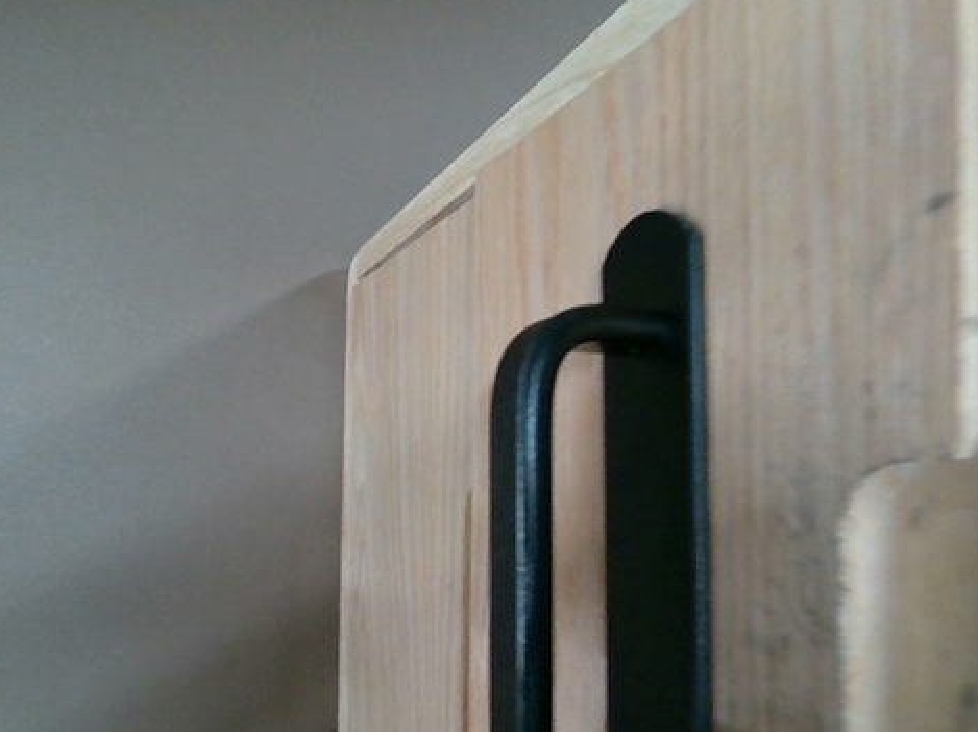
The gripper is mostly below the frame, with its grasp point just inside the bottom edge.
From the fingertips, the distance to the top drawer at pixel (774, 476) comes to 8.9 cm.
